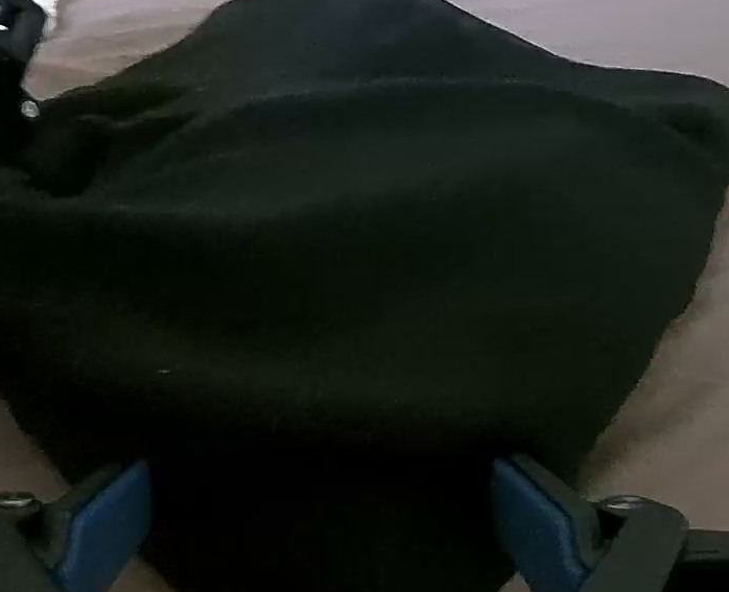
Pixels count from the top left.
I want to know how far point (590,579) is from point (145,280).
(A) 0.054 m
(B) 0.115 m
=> B
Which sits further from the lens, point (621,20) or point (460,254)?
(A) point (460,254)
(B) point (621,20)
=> B
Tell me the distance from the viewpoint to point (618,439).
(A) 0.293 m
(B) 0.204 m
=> B
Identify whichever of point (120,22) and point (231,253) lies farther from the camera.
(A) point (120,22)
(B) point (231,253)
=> A
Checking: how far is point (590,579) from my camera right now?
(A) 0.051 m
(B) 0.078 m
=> B
